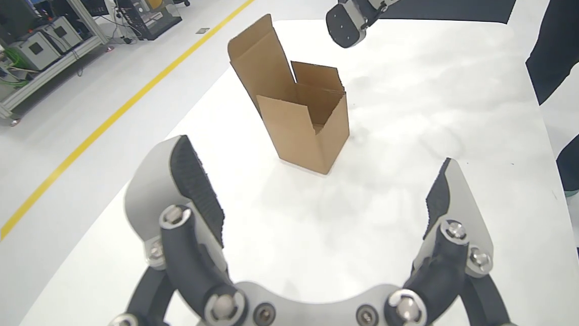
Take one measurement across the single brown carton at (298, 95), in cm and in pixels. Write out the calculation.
Physical size ≈ 20.2 cm
Edge pixels: (259, 19), (334, 163)
Size in the image = √((334 − 259)² + (163 − 19)²) = 162 px
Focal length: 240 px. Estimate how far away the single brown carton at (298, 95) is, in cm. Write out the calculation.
Distance = focal length × physical size ÷ size in the image = 240 × 20.2 ÷ 162 = 29.9 cm
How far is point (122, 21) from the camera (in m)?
2.341
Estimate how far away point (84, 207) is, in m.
1.160
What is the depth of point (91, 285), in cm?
28.3
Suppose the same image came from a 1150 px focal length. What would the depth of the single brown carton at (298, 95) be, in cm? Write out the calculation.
Distance = focal length × physical size ÷ size in the image = 1150 × 20.2 ÷ 162 = 143.4 cm
